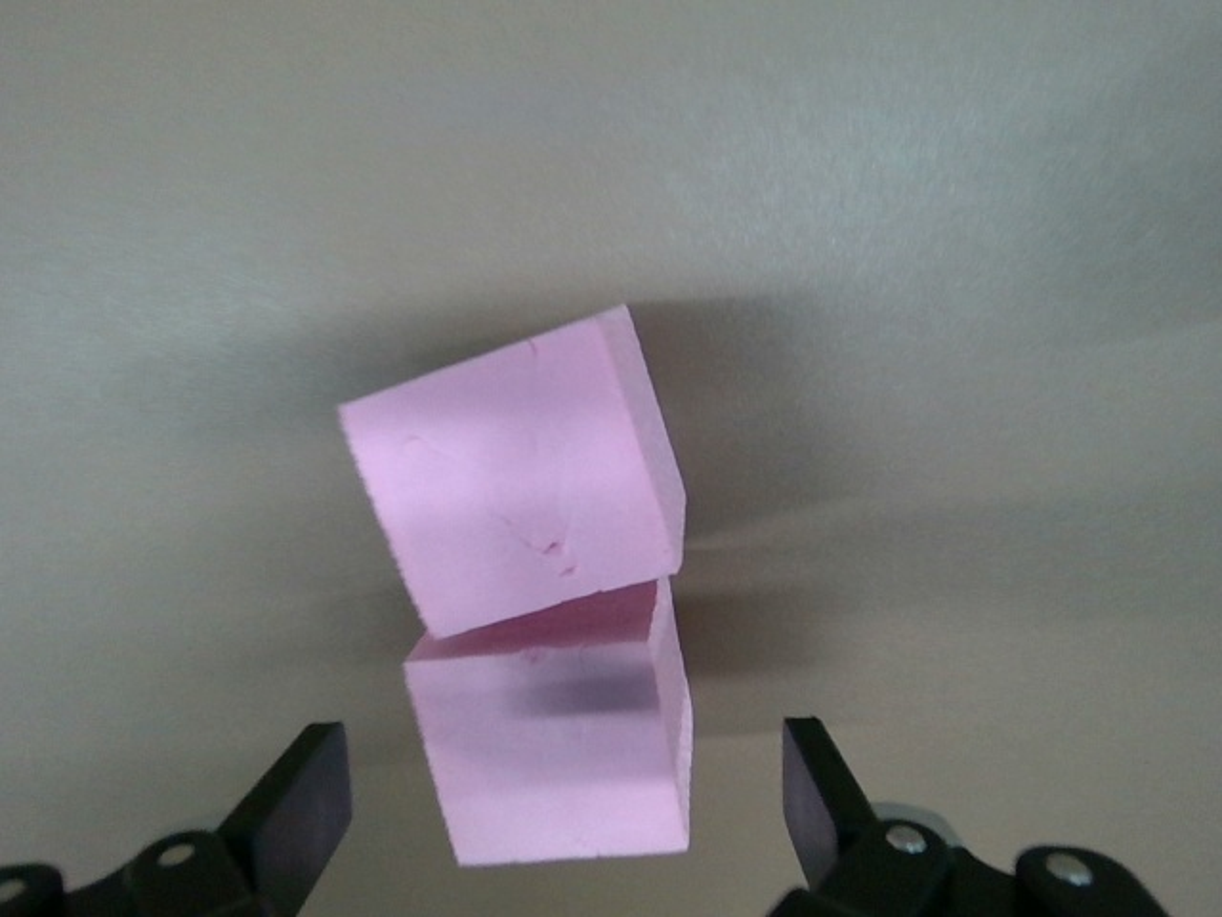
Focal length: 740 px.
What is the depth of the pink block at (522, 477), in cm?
16.9
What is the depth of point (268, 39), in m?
0.203
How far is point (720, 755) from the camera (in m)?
0.242
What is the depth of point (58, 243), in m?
0.224
